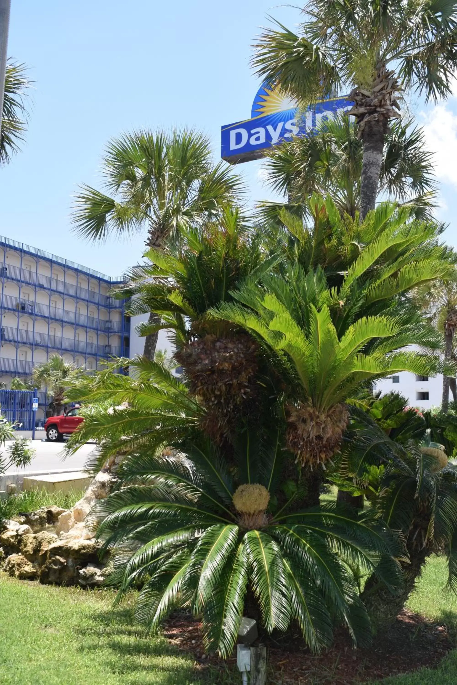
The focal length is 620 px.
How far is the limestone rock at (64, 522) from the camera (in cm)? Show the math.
Endpoints: (68, 510), (63, 532)
Actual size ≈ 34.3 cm
Size in the image = √((68 - 63)² + (532 - 510)²) = 23 px
Depth = focal length × actual size / size in the image = 620 × 34.3 / 23 = 924.6 cm
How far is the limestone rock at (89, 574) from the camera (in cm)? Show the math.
Endpoints: (77, 576), (104, 576)
Actual size ≈ 33.1 cm
Size in the image = 104 - 77 = 27 px
Depth = focal length × actual size / size in the image = 620 × 33.1 / 27 = 760.1 cm
